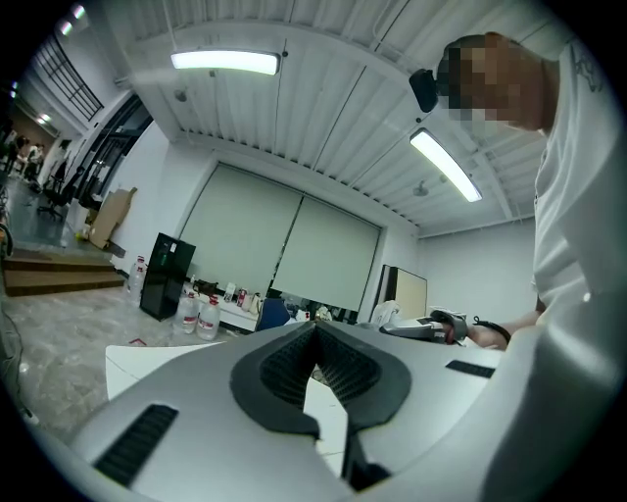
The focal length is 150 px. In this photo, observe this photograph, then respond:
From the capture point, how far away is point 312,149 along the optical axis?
81.91 inches

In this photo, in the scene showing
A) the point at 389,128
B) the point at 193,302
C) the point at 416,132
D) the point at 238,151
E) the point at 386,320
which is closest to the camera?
the point at 416,132

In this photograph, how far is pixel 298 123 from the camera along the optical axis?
163.8 centimetres

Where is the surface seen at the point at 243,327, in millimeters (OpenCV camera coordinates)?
(-1145, 1263, 2110)

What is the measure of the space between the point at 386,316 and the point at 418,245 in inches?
87.75

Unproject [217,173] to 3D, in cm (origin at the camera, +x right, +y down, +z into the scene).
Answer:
(-190.7, -153.8, 244.2)

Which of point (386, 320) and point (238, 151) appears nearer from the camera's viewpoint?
point (386, 320)

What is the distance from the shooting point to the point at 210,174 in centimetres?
234.7

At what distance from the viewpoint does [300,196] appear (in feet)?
9.278

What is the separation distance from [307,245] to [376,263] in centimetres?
152.7

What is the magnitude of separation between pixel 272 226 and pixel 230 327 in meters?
1.886

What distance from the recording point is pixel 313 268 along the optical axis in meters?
2.774

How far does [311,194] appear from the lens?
2.836 metres

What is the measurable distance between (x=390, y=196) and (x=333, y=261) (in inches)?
66.34

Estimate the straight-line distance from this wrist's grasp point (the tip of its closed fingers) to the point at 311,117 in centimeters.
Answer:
223.7

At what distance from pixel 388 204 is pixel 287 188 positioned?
2095 mm

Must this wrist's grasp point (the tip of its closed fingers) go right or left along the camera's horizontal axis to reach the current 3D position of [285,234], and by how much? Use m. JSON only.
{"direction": "left", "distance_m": 0.532}

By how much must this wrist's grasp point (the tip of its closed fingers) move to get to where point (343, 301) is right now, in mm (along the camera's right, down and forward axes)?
(591, 993, 2788)

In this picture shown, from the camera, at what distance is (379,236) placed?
318.8 centimetres

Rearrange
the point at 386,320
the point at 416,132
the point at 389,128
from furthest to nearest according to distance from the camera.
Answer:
1. the point at 386,320
2. the point at 389,128
3. the point at 416,132

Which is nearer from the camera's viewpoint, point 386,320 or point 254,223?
point 386,320

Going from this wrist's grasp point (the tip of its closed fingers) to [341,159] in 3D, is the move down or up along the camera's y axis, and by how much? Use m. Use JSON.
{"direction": "up", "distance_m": 1.498}

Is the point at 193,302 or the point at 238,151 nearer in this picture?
the point at 193,302

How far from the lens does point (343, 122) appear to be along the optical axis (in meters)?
1.459

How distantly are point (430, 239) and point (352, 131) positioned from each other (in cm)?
302.3

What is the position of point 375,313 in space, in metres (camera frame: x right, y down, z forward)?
(1.026, 1.049, 2.251)

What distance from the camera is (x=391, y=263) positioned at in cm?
293.8
